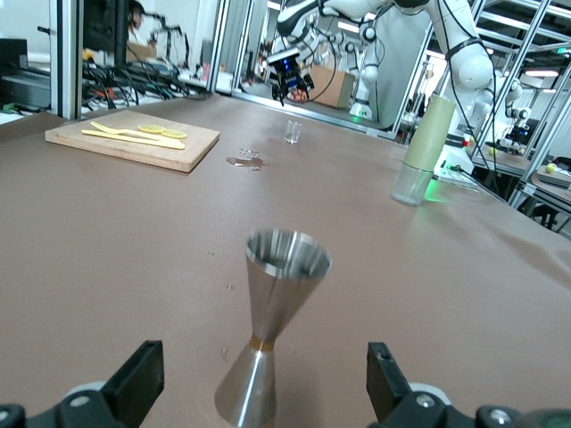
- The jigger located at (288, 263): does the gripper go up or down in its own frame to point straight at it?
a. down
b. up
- b
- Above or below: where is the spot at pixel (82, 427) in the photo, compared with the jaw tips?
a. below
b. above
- a
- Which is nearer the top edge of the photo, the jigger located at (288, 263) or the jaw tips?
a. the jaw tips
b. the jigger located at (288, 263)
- b
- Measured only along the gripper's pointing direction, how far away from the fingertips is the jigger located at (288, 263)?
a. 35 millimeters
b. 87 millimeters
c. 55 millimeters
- a
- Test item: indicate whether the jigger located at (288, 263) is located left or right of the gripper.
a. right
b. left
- a
